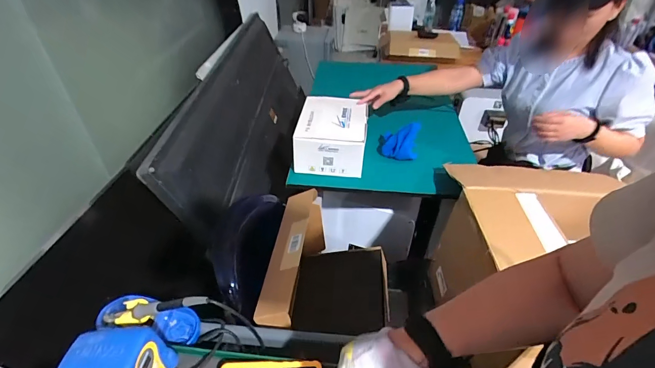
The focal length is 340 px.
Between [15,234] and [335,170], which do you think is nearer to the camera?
[335,170]

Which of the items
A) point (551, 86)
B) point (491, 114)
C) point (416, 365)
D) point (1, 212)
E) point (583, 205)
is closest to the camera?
point (416, 365)

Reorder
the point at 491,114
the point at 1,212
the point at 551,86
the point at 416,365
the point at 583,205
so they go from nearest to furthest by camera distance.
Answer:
the point at 416,365, the point at 583,205, the point at 551,86, the point at 1,212, the point at 491,114

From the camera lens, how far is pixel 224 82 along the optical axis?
1.306 metres

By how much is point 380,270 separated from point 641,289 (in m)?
0.748

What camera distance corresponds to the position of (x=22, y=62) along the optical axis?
871 mm

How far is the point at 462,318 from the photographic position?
0.392 m

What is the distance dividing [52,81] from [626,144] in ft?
5.201

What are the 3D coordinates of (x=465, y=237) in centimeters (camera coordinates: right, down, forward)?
(34.6, 13.5, 86.6)

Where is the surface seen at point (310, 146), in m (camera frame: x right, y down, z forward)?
(-0.047, -0.104, 0.953)

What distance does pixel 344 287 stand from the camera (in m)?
0.919

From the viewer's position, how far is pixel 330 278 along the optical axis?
912mm

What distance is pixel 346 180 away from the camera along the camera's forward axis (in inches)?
39.54

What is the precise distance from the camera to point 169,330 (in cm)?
57.8

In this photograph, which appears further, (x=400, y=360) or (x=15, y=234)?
(x=15, y=234)

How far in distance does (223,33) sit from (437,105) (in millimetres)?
1455

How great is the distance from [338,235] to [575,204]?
0.772m

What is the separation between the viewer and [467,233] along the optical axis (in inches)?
34.15

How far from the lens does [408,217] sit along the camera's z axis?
116.7 cm

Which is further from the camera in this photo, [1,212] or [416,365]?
[1,212]

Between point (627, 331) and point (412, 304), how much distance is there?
87.8 cm

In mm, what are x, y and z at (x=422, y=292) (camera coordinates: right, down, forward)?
(287, 327, 1039)

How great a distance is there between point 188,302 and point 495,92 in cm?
171.5
